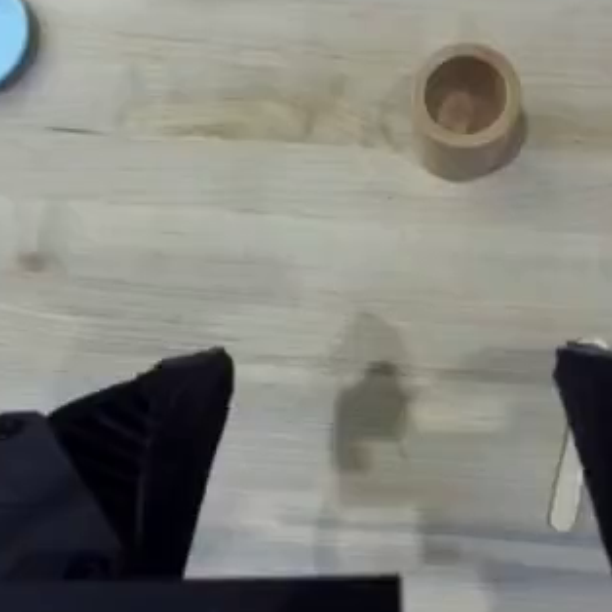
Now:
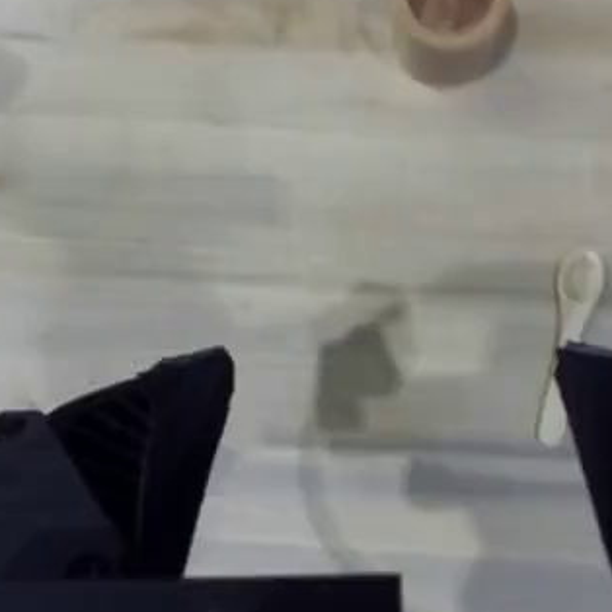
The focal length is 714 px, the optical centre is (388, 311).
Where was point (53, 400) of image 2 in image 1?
hidden
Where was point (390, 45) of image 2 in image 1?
[409, 143]
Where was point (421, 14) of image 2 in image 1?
[438, 115]
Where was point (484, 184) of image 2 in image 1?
[496, 273]
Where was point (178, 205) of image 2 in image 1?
[206, 288]
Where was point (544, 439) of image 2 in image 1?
[557, 525]
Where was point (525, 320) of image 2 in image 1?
[536, 406]
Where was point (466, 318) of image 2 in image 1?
[479, 401]
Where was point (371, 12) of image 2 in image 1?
[392, 113]
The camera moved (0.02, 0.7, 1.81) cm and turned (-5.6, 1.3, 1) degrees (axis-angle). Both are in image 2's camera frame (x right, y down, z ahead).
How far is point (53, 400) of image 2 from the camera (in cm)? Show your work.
In image 1: hidden, so can't triangulate
Estimated depth ~ 40.1 cm
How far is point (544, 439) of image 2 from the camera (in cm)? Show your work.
In image 1: (557, 525)
Lens distortion: small
With the camera's turn undone = (557, 525) rotated by (5.6, -1.3, -1) degrees = (539, 447)
Shift in y = 447 - 439 = 8 px, too small to triangulate
Estimated depth ~ 39.4 cm
